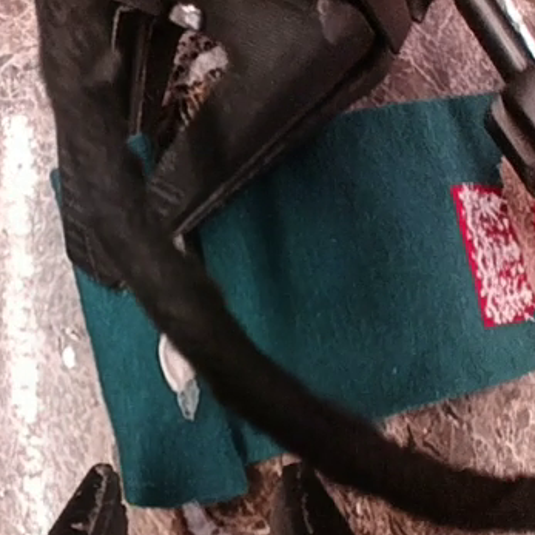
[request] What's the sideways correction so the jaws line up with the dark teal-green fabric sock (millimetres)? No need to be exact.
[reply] right: 36 mm
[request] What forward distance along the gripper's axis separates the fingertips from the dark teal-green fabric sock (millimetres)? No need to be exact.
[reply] 67 mm
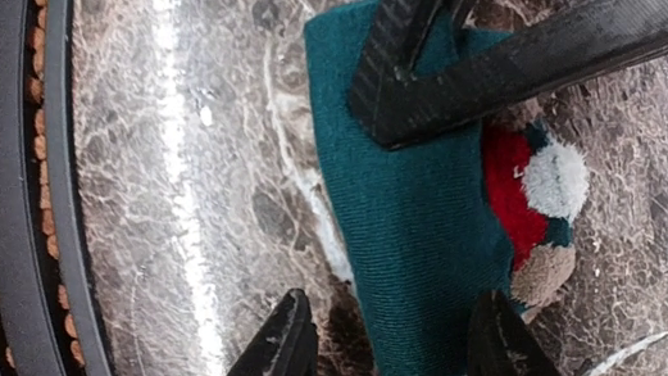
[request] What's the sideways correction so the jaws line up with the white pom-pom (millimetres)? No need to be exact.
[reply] right: 47 mm
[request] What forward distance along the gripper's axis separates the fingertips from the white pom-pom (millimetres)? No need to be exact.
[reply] 47 mm
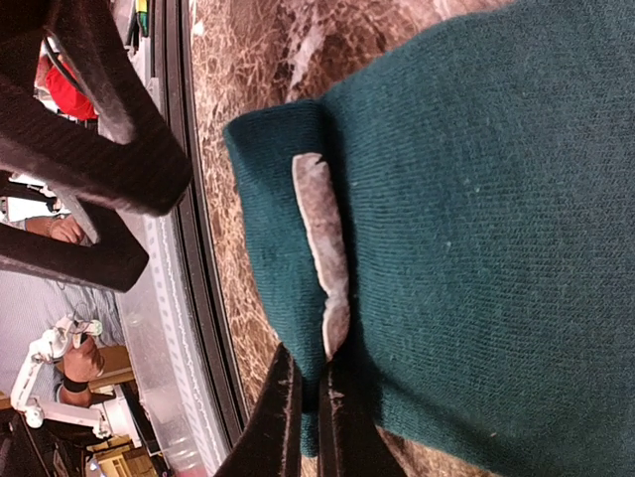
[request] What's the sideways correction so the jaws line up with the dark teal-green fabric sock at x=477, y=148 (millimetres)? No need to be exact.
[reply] right: 24 mm
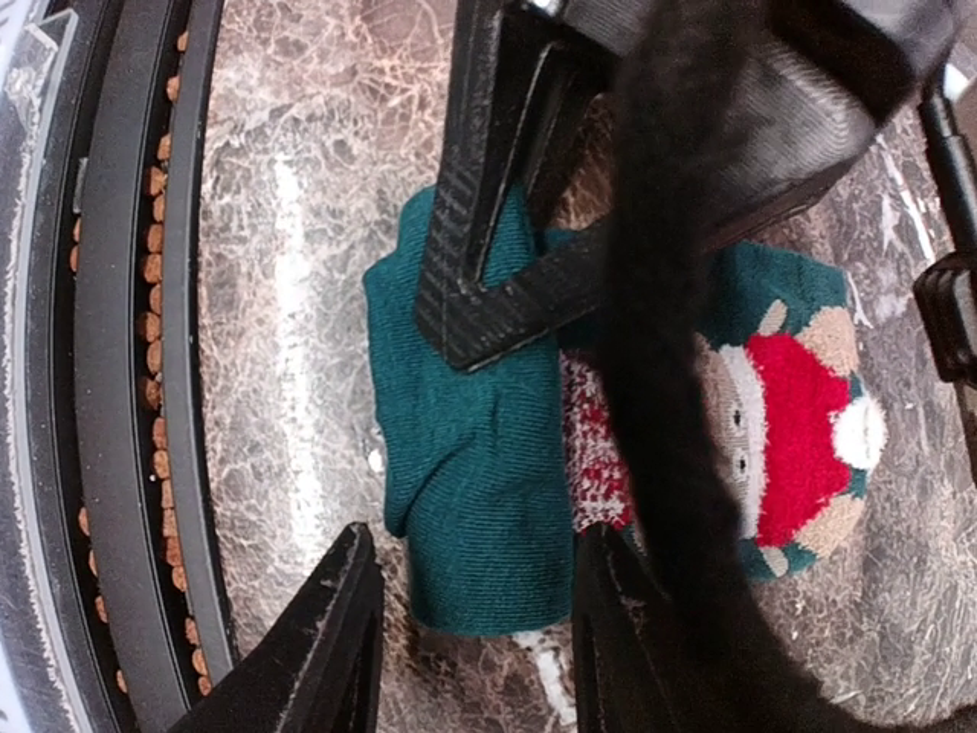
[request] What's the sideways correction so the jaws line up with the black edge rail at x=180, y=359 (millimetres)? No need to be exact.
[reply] left: 73 mm
